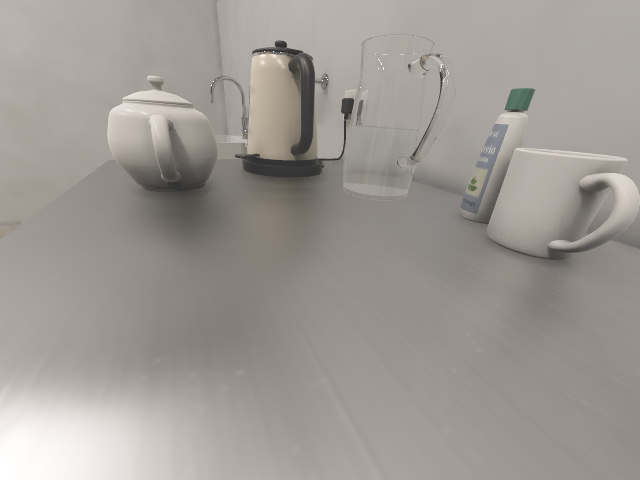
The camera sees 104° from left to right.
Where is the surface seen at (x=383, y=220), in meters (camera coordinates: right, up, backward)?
(0.080, 0.025, -0.317)

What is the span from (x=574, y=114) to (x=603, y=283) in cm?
24.0

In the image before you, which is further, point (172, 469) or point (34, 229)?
point (34, 229)

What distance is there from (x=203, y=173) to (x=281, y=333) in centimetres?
32.5

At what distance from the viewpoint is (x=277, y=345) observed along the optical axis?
0.437 feet

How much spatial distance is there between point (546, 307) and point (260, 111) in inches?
19.69

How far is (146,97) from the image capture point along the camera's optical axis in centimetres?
32.2

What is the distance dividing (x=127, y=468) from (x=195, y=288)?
3.94 inches

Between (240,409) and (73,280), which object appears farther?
(73,280)

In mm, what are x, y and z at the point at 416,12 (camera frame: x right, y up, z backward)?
(191, 450, -496)

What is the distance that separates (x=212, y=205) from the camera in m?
0.328

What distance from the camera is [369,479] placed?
0.085 m

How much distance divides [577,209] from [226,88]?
2.839 meters

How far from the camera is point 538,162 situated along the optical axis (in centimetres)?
22.2

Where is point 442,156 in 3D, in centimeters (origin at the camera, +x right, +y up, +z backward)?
(24.0, 16.4, -49.1)

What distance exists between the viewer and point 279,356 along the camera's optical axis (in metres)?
0.127

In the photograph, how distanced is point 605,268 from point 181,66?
9.980 ft

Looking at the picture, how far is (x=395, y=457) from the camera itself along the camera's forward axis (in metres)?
0.091

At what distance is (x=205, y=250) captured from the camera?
22.0 centimetres

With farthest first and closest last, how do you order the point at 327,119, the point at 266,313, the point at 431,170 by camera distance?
the point at 327,119
the point at 431,170
the point at 266,313

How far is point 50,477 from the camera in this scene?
0.081 metres

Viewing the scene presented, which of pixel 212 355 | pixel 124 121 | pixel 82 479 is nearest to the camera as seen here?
pixel 82 479

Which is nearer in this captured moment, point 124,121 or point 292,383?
point 292,383
